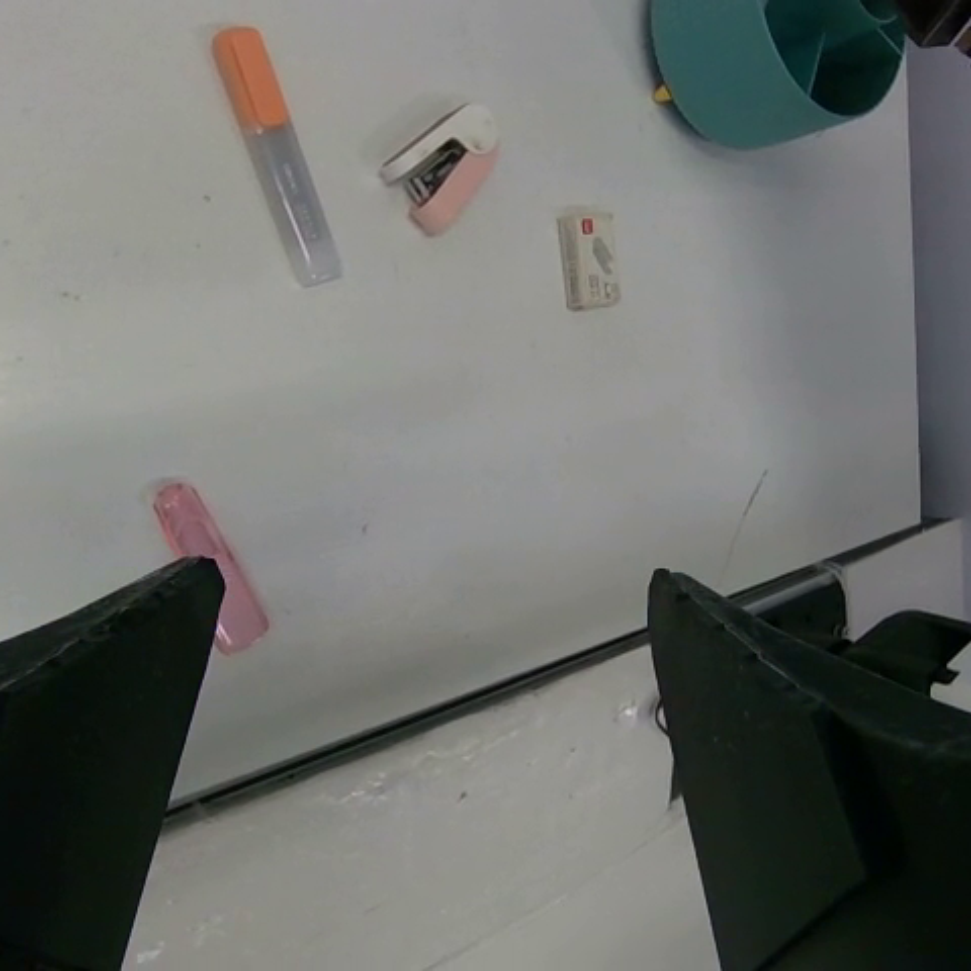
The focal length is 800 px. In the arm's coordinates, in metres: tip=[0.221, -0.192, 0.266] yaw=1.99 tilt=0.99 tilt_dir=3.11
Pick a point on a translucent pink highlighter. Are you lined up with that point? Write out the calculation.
Translucent pink highlighter: pixel (189, 526)
Spot straight below the gripper: (142, 510)
Gap right in the picture ≈ 0.020 m
Gap up in the picture ≈ -0.008 m
Picture right, in the arm's axes = (cos(yaw), sin(yaw)) = (cos(1.99), sin(1.99)) = (-0.407, 0.913)
Picture up, in the arm's axes = (-sin(yaw), cos(yaw)) = (-0.913, -0.407)
Move = gap right × picture right + gap up × picture up = 0.020 × (-0.407, 0.913) + (-0.008) × (-0.913, -0.407) = (-0.001, 0.022) m
New position = tip + move = (0.221, -0.192) + (-0.001, 0.022) = (0.220, -0.170) m
Distance to move = √((-0.001)² + 0.022²) = 0.022 m
Lined up (within 0.02 m)? 0.022 ≥ 0.02, so no
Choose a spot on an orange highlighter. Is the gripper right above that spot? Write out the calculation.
Orange highlighter: pixel (243, 59)
Spot straight below the gripper: (142, 510)
Gap right in the picture ≈ 0.038 m
Gap up in the picture ≈ 0.206 m
Picture right, in the arm's axes = (cos(yaw), sin(yaw)) = (cos(1.99), sin(1.99)) = (-0.407, 0.913)
Picture up, in the arm's axes = (-sin(yaw), cos(yaw)) = (-0.913, -0.407)
Move = gap right × picture right + gap up × picture up = 0.038 × (-0.407, 0.913) + 0.206 × (-0.913, -0.407) = (-0.204, -0.049) m
New position = tip + move = (0.221, -0.192) + (-0.204, -0.049) = (0.017, -0.241) m
Distance to move = √((-0.204)² + (-0.049)²) = 0.210 m
Lined up (within 0.02 m)? 0.210 ≥ 0.02, so no
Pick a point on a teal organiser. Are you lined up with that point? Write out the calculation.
Teal organiser: pixel (759, 75)
Spot straight below the gripper: (142, 510)
Gap right in the picture ≈ 0.311 m
Gap up in the picture ≈ 0.245 m
Picture right, in the arm's axes = (cos(yaw), sin(yaw)) = (cos(1.99), sin(1.99)) = (-0.407, 0.913)
Picture up, in the arm's axes = (-sin(yaw), cos(yaw)) = (-0.913, -0.407)
Move = gap right × picture right + gap up × picture up = 0.311 × (-0.407, 0.913) + 0.245 × (-0.913, -0.407) = (-0.350, 0.184) m
New position = tip + move = (0.221, -0.192) + (-0.350, 0.184) = (-0.129, -0.008) m
Distance to move = √((-0.350)² + 0.184²) = 0.395 m
Lined up (within 0.02 m)? 0.395 ≥ 0.02, so no
